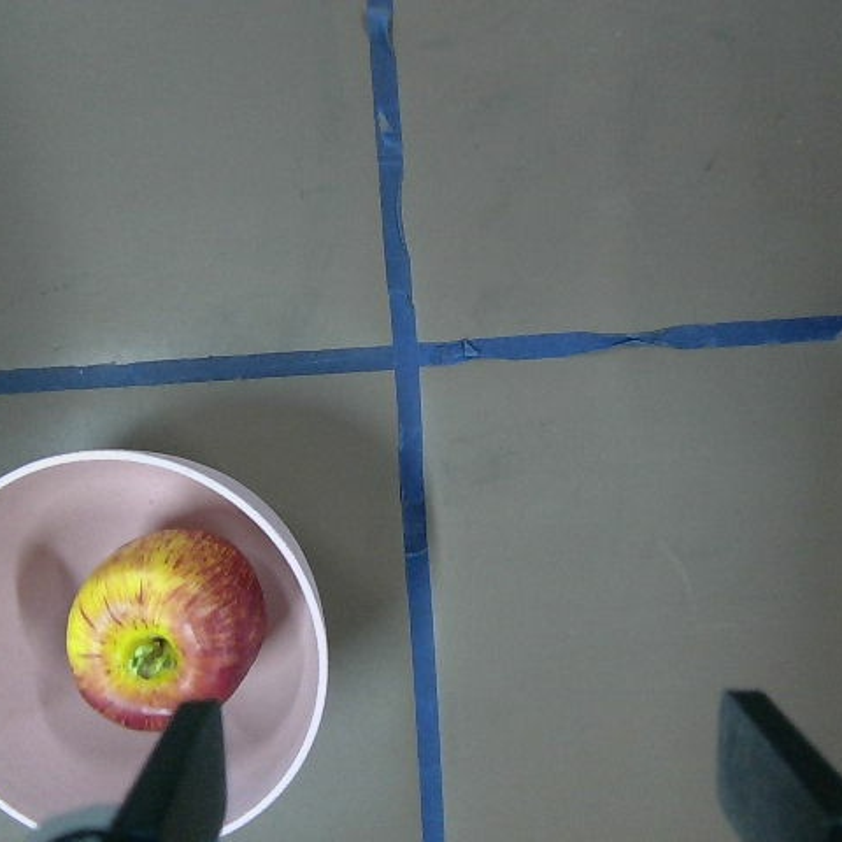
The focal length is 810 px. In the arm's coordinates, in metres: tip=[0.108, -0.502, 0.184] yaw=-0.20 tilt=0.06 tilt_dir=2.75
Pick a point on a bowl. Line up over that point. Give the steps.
Bowl: pixel (9, 562)
Where the gripper would land: (461, 524)
Error right in the image ≈ -0.180 m
Error up in the image ≈ -0.008 m
Image right, in the arm's axes = (cos(yaw), sin(yaw)) = (cos(-0.20), sin(-0.20)) = (0.980, -0.199)
Image up, in the arm's axes = (-sin(yaw), cos(yaw)) = (0.199, 0.980)
Move = error right × image right + error up × image up = -0.180 × (0.980, -0.199) + (-0.008) × (0.199, 0.980) = (-0.178, 0.028) m
New position = tip + move = (0.108, -0.502) + (-0.178, 0.028) = (-0.070, -0.474) m
Length of the move = √((-0.178)² + 0.028²) = 0.180 m
Lined up to begin with (within 0.02 m)? 0.180 ≥ 0.02, so no
